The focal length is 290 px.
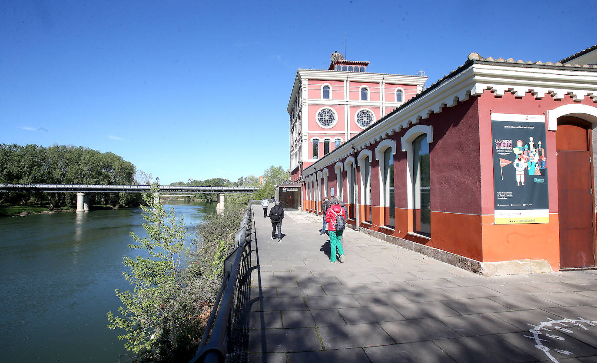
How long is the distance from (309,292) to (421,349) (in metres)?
2.10

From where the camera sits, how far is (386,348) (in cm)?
300

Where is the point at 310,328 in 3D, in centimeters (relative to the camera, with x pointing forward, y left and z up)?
(349, -14, -175)

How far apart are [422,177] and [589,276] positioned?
12.3 feet

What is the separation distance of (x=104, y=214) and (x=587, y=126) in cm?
6293

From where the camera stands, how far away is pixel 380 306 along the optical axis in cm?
411

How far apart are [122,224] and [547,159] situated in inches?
1635

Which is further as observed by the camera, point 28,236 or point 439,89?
point 28,236

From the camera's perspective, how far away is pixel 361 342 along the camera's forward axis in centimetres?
314

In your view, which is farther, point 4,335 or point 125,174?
point 125,174

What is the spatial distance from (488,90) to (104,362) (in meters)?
11.9

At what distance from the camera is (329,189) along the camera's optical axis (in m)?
18.3

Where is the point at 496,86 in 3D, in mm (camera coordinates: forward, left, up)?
(5797, -3922, 1881)

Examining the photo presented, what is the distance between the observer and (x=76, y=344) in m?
9.29

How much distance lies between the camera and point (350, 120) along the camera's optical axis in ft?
109

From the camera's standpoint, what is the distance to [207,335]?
2.05 meters

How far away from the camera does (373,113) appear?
33906 mm

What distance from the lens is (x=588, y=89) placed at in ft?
19.9

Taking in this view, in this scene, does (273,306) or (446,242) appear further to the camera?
(446,242)

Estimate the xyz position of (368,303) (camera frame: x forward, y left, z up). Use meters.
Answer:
(4.23, -1.01, -1.77)

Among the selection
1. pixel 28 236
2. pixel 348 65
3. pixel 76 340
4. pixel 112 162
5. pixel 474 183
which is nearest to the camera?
pixel 474 183

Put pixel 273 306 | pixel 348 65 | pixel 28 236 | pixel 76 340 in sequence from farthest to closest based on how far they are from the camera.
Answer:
1. pixel 348 65
2. pixel 28 236
3. pixel 76 340
4. pixel 273 306

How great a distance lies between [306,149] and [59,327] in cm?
2493
